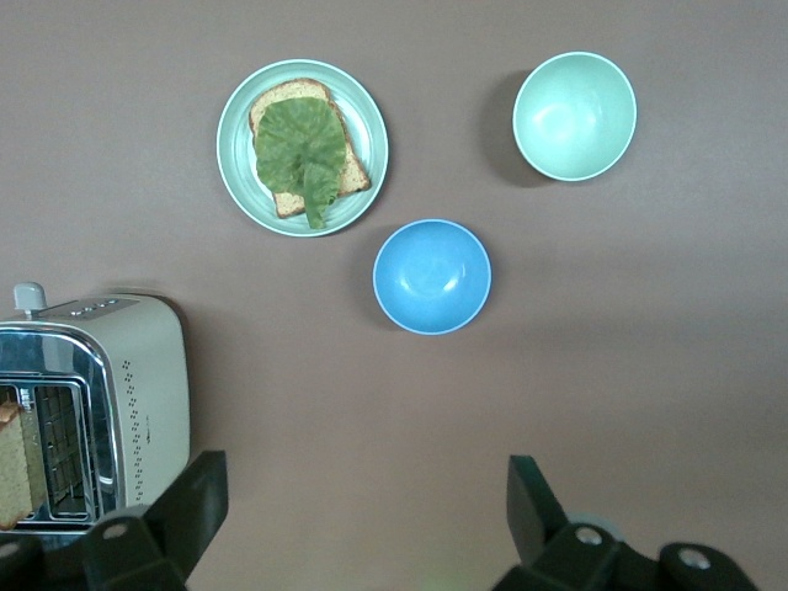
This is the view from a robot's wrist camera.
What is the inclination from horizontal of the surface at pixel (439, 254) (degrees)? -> 22 deg
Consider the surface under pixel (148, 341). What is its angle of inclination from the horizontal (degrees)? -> 89 deg
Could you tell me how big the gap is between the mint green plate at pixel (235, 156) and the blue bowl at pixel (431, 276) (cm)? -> 4.5 centimetres
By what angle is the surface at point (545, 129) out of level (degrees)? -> 7 deg
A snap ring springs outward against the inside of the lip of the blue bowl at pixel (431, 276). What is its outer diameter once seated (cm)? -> 12.5 centimetres
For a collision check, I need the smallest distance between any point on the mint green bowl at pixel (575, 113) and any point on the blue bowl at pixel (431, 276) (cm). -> 10.4 centimetres
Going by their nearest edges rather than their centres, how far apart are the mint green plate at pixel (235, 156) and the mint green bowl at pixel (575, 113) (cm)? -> 14.2 centimetres
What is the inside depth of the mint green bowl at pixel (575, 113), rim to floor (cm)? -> 4.6 centimetres
